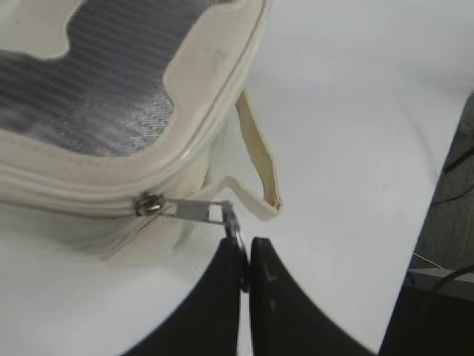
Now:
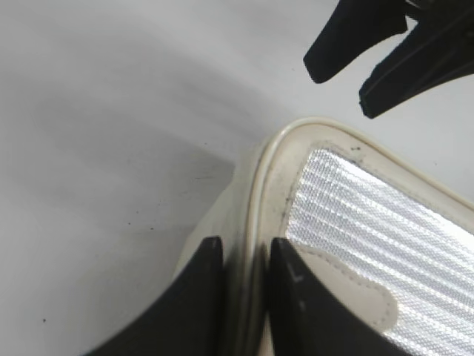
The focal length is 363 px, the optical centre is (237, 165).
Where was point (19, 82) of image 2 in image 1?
out of view
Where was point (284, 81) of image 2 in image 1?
out of view
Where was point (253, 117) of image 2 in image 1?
out of view
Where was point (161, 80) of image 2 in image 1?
out of view
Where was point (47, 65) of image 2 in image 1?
out of view
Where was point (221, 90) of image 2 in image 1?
out of view
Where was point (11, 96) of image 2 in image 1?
out of view
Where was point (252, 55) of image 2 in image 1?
out of view
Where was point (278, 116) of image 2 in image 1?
out of view
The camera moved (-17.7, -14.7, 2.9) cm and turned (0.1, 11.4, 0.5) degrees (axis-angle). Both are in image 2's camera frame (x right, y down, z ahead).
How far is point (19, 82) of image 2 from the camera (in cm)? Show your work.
Same point in image 1: out of view, so can't triangulate
Depth by eye ~ 29.3 cm
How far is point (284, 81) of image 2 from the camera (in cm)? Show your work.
Same point in image 1: out of view, so can't triangulate
Depth by eye ~ 36.0 cm
